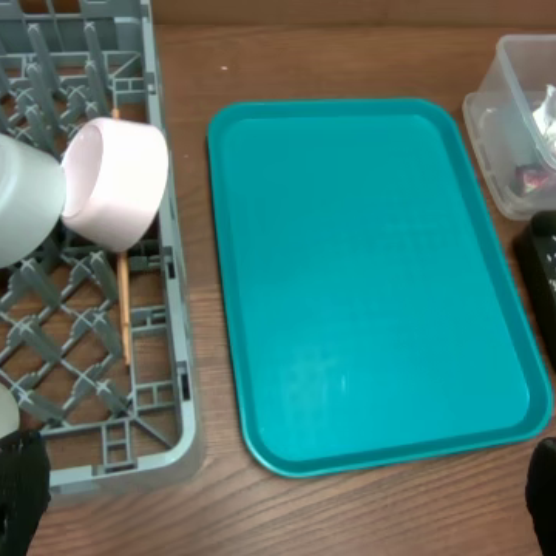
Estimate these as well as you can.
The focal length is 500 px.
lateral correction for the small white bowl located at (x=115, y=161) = left
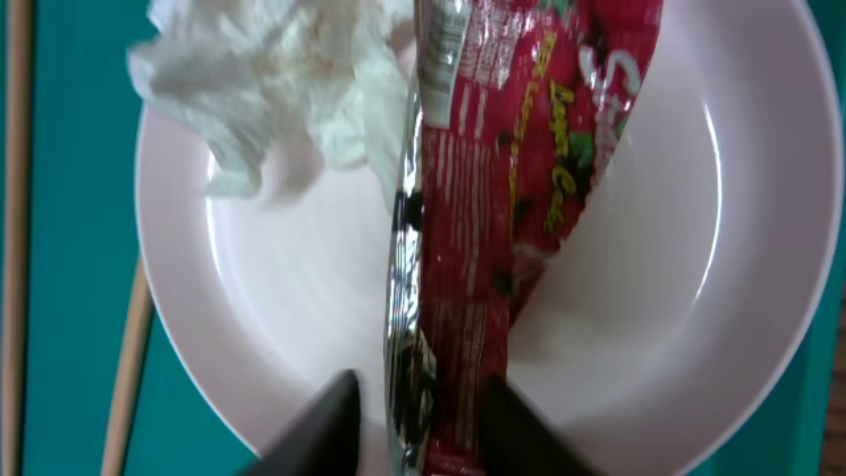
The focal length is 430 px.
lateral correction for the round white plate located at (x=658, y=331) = right
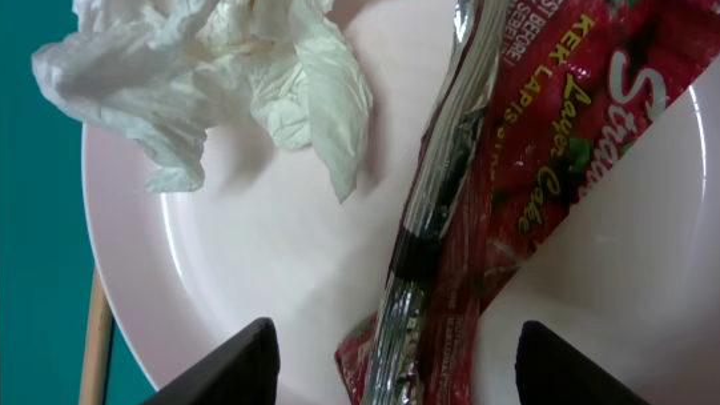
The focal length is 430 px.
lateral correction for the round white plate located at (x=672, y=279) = right
